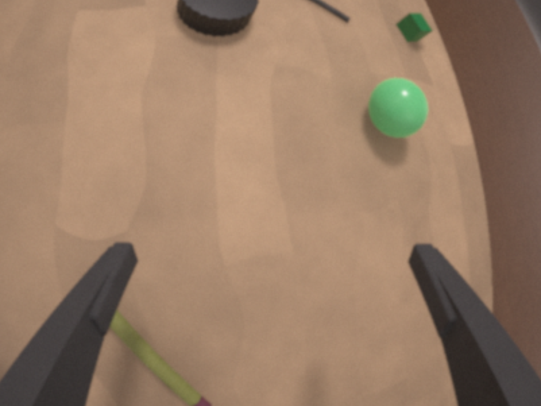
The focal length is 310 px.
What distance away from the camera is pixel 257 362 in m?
0.16

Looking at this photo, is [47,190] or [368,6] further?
[368,6]

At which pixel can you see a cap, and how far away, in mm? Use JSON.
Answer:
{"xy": [216, 2], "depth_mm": 165}

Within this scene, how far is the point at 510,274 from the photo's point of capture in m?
1.49

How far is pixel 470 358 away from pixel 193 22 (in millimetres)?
212

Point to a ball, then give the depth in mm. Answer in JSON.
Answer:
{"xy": [398, 107], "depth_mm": 180}

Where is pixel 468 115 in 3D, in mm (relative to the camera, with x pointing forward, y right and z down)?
(1520, 1165, -534)

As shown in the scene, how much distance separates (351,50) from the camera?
0.22 meters

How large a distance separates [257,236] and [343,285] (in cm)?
6.4

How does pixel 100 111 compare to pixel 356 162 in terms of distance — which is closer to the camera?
pixel 100 111

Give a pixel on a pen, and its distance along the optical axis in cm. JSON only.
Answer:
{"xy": [158, 364], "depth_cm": 13.3}

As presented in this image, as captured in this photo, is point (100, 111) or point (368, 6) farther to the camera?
point (368, 6)

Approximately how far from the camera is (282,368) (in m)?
0.16

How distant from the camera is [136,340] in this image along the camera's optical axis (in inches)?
5.19

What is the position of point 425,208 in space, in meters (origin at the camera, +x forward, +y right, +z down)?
(0.222, 0.122, 0.003)

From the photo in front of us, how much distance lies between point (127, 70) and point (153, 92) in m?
0.02

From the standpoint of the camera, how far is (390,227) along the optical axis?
20.6 centimetres

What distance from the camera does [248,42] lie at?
190 millimetres

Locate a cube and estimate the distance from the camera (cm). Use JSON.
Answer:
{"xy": [413, 27], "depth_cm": 23.7}

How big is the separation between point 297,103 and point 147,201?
112mm

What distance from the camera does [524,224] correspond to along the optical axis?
64.26 inches
